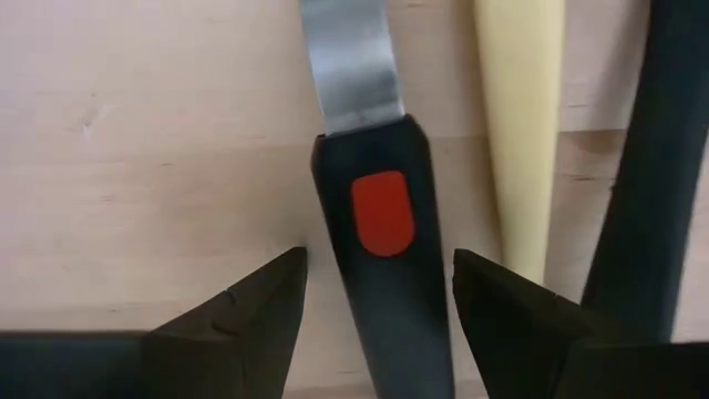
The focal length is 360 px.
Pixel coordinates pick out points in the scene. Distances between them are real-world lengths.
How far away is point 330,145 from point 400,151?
1.5cm

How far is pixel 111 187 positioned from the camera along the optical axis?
10.4 cm

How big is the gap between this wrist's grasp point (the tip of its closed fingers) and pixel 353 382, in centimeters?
5.0

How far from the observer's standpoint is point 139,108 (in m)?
0.10

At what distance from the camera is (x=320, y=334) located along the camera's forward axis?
12.1cm

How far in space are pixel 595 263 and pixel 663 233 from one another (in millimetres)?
18

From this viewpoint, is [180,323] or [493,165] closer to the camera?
[180,323]

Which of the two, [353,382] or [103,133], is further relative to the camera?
[353,382]

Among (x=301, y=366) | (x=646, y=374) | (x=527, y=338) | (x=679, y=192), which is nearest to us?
(x=646, y=374)

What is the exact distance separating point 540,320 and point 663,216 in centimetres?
5.9

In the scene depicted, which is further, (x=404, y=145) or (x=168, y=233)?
(x=168, y=233)

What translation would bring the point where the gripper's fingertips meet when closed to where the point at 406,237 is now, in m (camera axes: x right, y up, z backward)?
(0.002, 0.010, 0.027)

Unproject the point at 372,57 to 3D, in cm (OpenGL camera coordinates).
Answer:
(0.5, 3.2, -7.8)

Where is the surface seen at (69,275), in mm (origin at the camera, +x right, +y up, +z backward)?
(-88, -23, -111)

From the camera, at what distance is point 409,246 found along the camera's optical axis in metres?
0.08

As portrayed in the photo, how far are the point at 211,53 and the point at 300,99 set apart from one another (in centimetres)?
2.6

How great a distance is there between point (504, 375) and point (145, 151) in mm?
108

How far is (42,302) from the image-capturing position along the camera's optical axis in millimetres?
113

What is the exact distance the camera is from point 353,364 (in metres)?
0.12

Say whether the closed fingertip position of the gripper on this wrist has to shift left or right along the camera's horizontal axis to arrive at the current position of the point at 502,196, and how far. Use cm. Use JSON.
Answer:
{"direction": "right", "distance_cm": 3.3}

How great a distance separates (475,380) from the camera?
0.13 metres

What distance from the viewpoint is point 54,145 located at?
0.328 ft

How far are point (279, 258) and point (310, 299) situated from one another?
2.9 cm

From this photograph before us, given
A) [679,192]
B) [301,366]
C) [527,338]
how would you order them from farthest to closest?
[301,366] > [679,192] > [527,338]

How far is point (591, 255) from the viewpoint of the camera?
0.12 m

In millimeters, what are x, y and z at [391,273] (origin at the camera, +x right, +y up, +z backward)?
(10, -17, -87)

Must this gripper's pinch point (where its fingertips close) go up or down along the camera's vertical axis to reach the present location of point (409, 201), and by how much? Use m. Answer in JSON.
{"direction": "up", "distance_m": 0.019}
